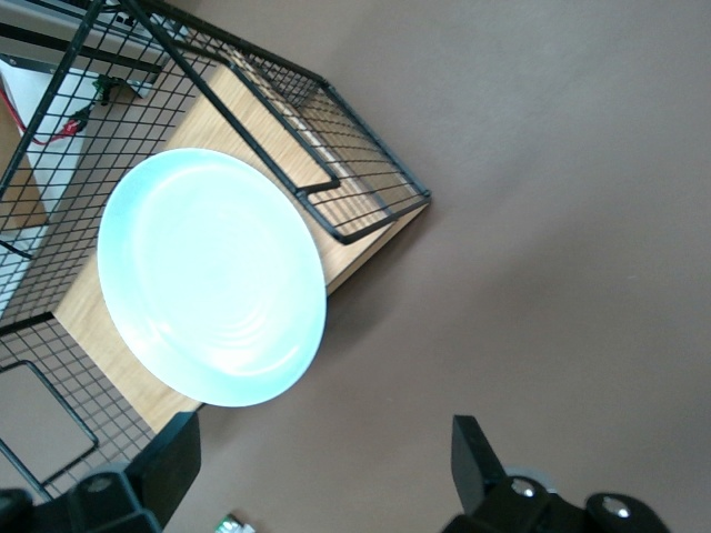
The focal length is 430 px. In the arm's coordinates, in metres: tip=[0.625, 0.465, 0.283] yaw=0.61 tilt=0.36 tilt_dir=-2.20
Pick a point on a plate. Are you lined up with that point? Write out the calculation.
Plate: pixel (211, 272)
Where the gripper would land: (440, 264)
Offset right in the image ~ -0.143 m
Offset up in the image ~ 0.021 m
Image right, in the arm's axes = (cos(yaw), sin(yaw)) = (cos(0.61), sin(0.61)) = (0.820, 0.573)
Image up, in the arm's axes = (-sin(yaw), cos(yaw)) = (-0.573, 0.820)
Move = offset right * image right + offset up * image up = -0.143 * (0.820, 0.573) + 0.021 * (-0.573, 0.820) = (-0.129, -0.065) m
Goal = tip + move = (0.625, 0.465) + (-0.129, -0.065) = (0.496, 0.400) m
Length of the move = sqrt((-0.129)**2 + (-0.065)**2) = 0.144 m
Lined up (within 0.02 m)? 0.144 >= 0.02, so no
